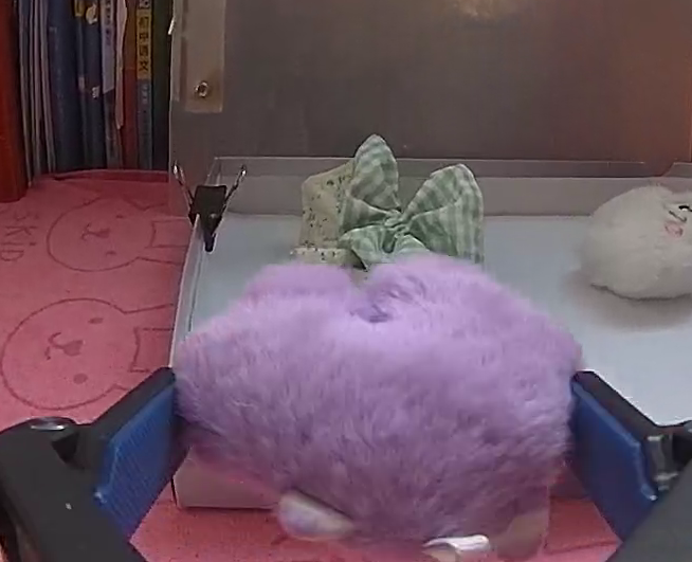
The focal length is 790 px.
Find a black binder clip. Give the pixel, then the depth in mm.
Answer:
(207,205), 367 mm

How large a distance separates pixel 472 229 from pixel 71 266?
196 mm

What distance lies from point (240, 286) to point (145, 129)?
0.155 meters

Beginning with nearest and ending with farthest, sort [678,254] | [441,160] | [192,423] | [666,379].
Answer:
1. [192,423]
2. [666,379]
3. [678,254]
4. [441,160]

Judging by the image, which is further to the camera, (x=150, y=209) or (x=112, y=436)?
(x=150, y=209)

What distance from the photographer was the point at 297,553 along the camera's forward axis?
0.238m

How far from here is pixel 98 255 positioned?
1.287 feet

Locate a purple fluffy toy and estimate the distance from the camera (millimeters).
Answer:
(375,399), 125 millimeters

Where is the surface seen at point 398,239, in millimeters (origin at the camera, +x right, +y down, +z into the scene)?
(22, -18, 336)

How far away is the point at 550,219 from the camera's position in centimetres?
44.1

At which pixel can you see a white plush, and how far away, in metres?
(655, 240), 0.355 metres

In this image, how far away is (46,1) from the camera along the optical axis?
407 millimetres

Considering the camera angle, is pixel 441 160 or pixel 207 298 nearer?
pixel 207 298

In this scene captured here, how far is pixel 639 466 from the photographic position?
10.4 cm

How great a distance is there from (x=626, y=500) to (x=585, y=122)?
377mm

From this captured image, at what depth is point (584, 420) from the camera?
0.127 metres

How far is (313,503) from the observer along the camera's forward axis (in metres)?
0.127

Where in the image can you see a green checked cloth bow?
[396,203]

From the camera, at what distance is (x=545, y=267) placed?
397mm

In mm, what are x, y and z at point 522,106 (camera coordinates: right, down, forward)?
(103, -101, 446)

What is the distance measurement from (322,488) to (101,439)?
36mm
